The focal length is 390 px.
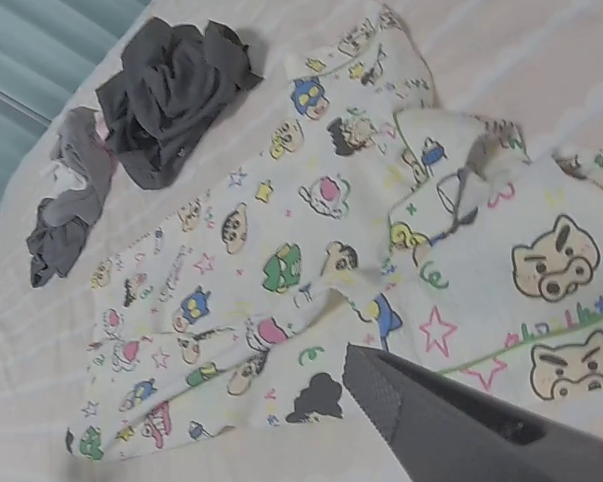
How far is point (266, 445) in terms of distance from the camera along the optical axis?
1.035 feet

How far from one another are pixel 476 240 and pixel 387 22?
0.819 feet

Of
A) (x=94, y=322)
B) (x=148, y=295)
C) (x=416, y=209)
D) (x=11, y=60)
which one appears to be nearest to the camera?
(x=416, y=209)

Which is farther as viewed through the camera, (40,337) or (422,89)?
(40,337)

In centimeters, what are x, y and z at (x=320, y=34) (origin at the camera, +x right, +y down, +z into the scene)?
(3.6, -25.2, 46.6)

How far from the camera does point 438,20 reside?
36.4 centimetres

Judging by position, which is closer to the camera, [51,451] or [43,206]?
[51,451]

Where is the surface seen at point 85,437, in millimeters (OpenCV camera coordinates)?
(-230, 243, 401)

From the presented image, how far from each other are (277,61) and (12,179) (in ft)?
5.269

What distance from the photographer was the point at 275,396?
30.8 cm

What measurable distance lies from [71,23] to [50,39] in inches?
4.94

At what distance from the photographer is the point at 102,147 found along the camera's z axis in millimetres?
714

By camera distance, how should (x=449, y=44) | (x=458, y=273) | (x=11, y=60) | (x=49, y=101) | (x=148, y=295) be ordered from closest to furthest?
(x=458, y=273) → (x=449, y=44) → (x=148, y=295) → (x=11, y=60) → (x=49, y=101)

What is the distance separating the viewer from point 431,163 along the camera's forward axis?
0.927 feet

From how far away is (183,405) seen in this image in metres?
0.359

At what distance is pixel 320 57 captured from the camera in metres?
0.443

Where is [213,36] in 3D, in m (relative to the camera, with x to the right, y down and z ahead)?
(-0.101, -0.262, 0.461)

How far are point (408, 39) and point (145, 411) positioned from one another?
0.452 meters

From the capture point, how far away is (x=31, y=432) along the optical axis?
1.715ft

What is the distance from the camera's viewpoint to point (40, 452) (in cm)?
48.7

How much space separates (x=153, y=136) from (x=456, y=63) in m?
0.442

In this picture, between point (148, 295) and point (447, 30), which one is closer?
point (447, 30)

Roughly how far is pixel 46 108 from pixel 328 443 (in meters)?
1.850
